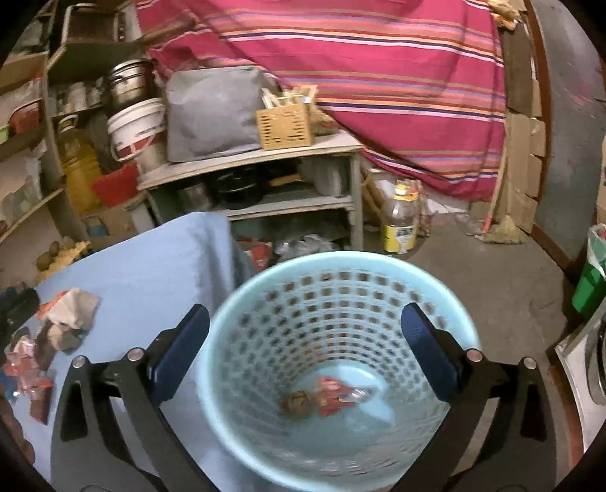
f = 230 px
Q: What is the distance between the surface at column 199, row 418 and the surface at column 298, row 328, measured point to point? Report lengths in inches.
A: 7.6 inches.
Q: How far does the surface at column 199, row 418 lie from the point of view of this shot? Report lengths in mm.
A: 142 millimeters.
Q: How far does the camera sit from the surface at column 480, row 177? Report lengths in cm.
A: 100.9 centimeters.
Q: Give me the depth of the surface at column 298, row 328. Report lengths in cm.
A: 31.4 centimeters.
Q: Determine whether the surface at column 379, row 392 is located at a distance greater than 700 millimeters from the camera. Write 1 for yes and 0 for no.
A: 0
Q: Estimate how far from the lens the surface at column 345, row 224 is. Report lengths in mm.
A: 1012 millimeters.
